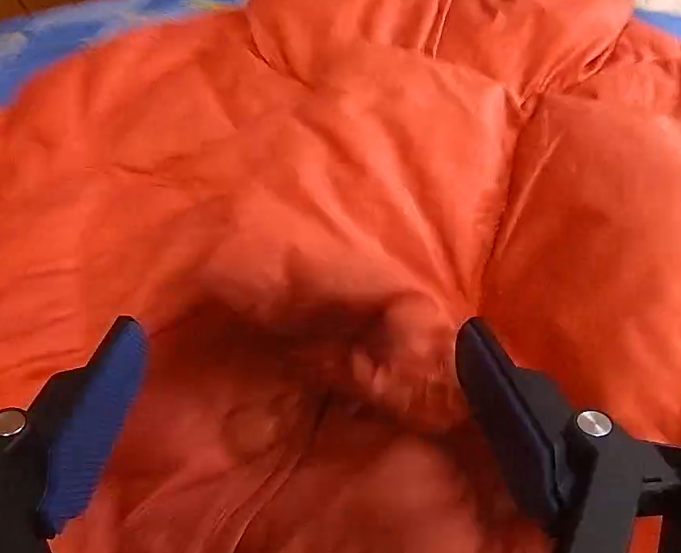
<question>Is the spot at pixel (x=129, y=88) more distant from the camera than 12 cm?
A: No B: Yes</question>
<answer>B</answer>
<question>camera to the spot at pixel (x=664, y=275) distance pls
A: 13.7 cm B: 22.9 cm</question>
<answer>A</answer>
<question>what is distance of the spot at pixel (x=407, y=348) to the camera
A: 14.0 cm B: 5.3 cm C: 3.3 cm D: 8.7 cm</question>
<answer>A</answer>
